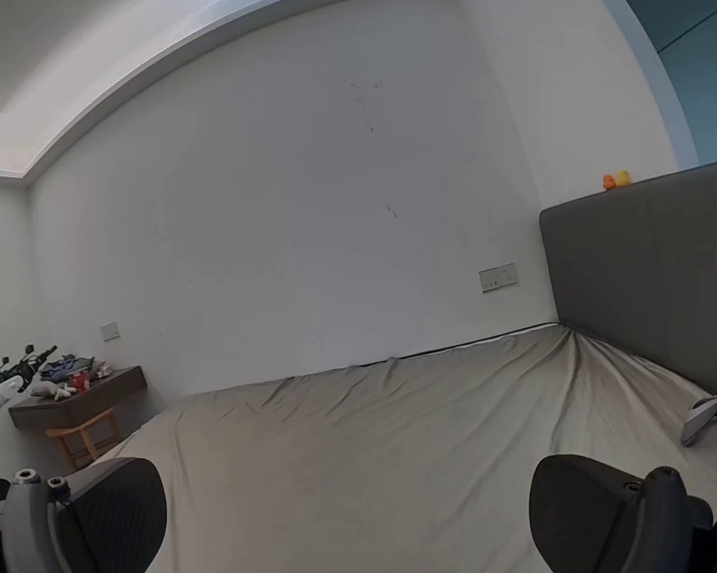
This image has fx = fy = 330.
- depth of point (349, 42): 1321 mm
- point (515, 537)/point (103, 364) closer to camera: Point (515, 537)
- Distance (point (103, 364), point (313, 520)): 1761 mm
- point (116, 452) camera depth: 956 mm
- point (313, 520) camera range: 532 mm
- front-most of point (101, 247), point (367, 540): Point (367, 540)
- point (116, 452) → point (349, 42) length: 2131 mm
